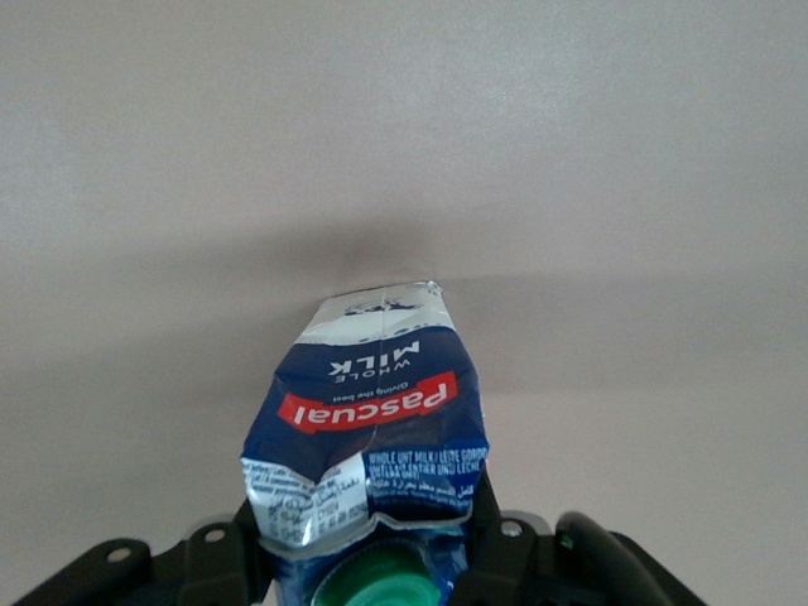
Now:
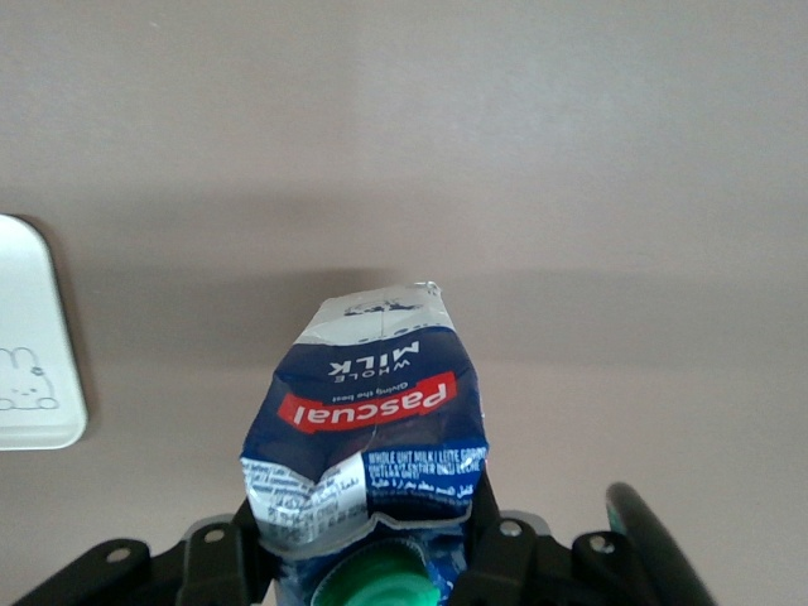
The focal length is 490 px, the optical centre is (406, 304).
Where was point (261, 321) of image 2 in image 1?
[5, 369]
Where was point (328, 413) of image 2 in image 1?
moved
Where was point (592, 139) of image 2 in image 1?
[367, 43]
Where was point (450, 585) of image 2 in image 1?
moved
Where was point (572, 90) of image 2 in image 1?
out of view
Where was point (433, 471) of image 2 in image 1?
moved
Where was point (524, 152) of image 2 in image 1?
[276, 80]
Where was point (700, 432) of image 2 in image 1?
[636, 434]
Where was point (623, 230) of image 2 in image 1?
[447, 166]
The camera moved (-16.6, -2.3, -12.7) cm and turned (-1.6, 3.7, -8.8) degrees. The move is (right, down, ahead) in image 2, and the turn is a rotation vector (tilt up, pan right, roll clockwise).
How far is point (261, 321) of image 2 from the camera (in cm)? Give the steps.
Same point in image 1: (5, 369)
Lens distortion: small
Without the rotation = (5, 369) rotated by (1.6, -3.7, 8.8) degrees = (-55, 291)
Shift in x = -55 − 261 = -316 px
Pixels from centre = -55 − 406 = -461 px
Depth = (focal length × move right − pixels from centre × move ahead) / shift = (490 × (-16.6) − (-461) × (-12.7)) / (-316) = (-8134 − 5854.7) / (-316) = -13988.7 / (-316) = 44.3 cm
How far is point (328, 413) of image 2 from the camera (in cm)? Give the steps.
Same point in image 1: it moved, so can't triangulate
Depth ≈ 15.0 cm
